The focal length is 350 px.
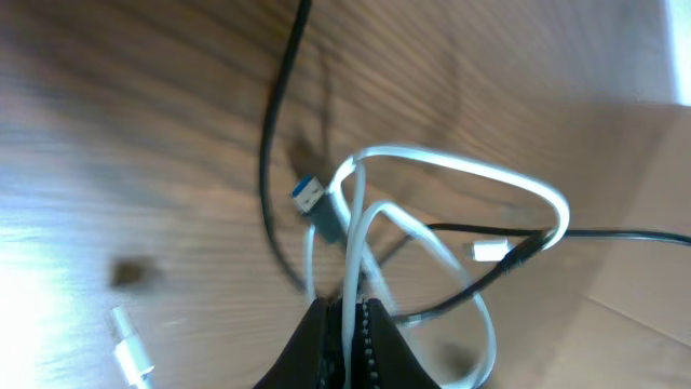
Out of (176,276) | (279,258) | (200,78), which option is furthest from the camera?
(279,258)

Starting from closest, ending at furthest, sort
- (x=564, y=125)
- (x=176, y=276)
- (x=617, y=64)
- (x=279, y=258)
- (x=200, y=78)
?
(x=200, y=78) → (x=176, y=276) → (x=279, y=258) → (x=564, y=125) → (x=617, y=64)

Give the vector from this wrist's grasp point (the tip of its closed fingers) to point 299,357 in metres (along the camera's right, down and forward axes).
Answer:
(-0.008, -0.004, -0.031)

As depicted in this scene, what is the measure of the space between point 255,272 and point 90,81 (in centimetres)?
10.6

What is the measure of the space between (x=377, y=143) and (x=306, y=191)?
0.169 ft

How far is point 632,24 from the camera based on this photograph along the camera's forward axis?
1.236 ft

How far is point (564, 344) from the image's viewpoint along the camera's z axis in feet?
2.389

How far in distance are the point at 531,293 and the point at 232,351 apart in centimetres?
43.4

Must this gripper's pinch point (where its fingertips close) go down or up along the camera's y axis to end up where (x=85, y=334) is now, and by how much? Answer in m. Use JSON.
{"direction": "down", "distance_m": 0.021}

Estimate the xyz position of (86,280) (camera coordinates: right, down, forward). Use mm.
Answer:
(-97, 32, 129)

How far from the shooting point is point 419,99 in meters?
0.208

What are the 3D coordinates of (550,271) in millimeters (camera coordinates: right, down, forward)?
(289, 110, 499)

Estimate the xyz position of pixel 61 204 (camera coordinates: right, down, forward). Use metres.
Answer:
(-0.096, 0.003, 0.116)

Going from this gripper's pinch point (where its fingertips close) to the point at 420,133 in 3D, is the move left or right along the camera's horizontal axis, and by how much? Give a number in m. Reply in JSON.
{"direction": "right", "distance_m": 0.046}

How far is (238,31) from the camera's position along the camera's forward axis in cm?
13.2

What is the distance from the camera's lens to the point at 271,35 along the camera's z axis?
0.461 ft

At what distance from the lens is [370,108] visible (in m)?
0.187

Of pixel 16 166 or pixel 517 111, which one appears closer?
pixel 16 166

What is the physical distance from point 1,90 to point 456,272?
30.7 centimetres

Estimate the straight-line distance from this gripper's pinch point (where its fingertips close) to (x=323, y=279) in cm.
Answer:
11.6

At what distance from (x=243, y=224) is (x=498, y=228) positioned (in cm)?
26.2

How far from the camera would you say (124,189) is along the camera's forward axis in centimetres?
12.7

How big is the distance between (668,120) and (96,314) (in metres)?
0.884

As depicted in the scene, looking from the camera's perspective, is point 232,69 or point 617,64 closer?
point 232,69

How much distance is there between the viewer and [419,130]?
0.710 ft

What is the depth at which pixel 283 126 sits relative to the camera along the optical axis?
0.158 meters
